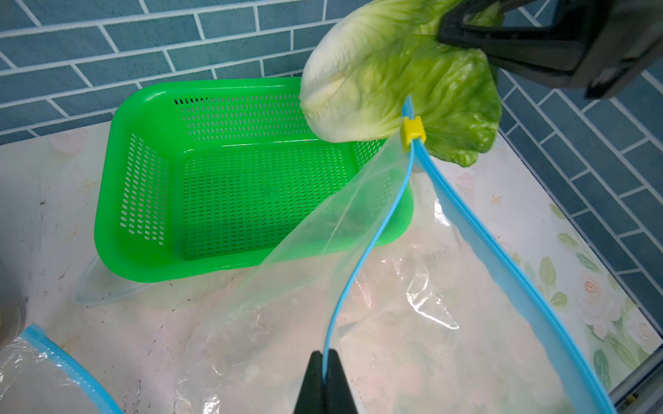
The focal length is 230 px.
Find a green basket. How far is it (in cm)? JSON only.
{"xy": [219, 168], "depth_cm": 39.0}
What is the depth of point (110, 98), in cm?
38.7
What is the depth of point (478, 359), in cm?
34.0
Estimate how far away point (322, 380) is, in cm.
7.5
